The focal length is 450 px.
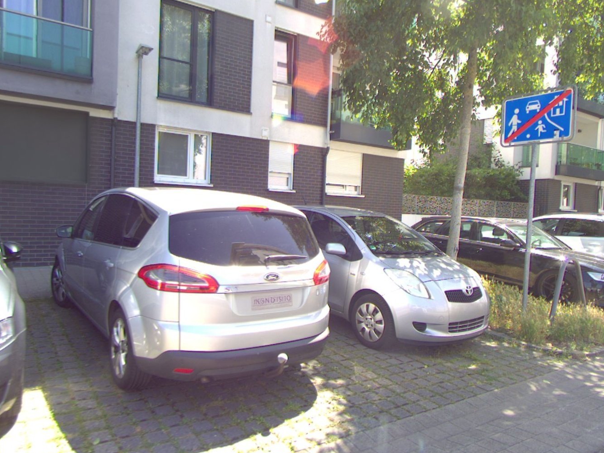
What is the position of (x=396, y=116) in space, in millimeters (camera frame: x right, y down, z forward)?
(1590, -1785, 7714)

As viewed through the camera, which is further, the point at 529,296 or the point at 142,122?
the point at 142,122

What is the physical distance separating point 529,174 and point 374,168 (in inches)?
399

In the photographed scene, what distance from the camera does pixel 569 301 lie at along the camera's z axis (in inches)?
259

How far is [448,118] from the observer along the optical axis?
8.40 m

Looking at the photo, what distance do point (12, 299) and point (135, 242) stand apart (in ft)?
11.8

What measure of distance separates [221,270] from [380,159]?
11.6 m

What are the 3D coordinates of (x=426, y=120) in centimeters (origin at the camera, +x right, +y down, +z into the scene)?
(246, -203, 911)

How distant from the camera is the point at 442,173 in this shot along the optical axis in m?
16.6

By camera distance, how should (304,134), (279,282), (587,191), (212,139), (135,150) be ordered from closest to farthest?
(279,282) → (135,150) → (212,139) → (304,134) → (587,191)

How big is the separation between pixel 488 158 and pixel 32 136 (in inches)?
749

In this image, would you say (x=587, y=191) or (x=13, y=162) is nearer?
(x=13, y=162)

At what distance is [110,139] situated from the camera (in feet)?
30.5

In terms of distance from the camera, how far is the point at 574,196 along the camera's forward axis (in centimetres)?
2192

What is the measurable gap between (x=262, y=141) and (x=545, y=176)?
1432 centimetres

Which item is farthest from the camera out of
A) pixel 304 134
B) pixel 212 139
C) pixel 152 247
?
pixel 304 134

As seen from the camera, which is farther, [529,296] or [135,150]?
[135,150]

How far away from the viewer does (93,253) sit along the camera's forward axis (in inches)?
160

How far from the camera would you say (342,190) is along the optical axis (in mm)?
13466

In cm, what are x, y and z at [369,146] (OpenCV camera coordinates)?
(205, -236, 1387)

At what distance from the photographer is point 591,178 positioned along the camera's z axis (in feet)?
74.4

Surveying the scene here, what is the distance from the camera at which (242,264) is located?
3.21 metres

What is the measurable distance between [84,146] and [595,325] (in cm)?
931
